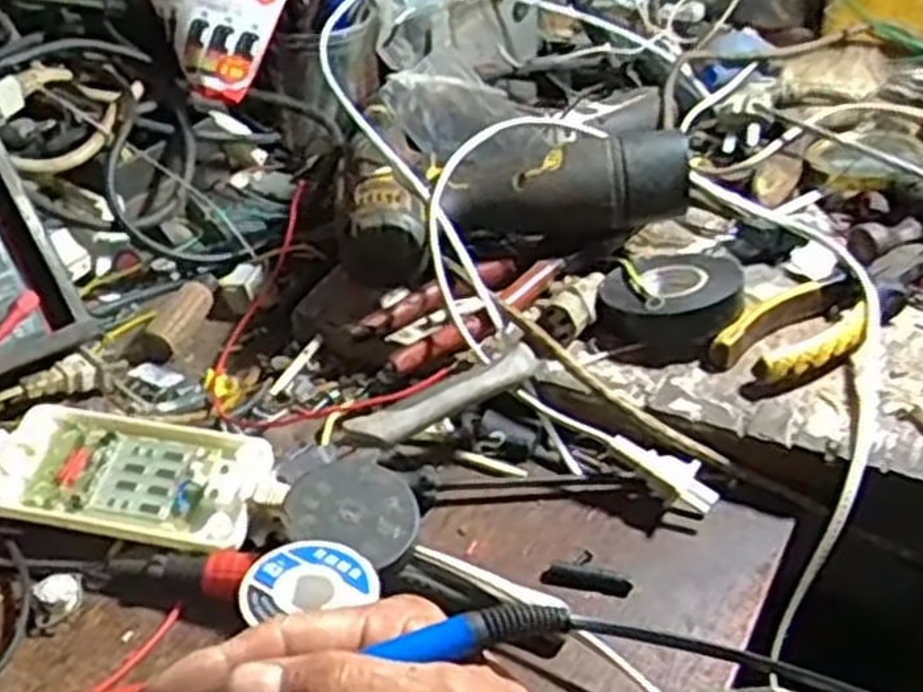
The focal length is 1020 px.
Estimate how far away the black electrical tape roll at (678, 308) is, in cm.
54.9
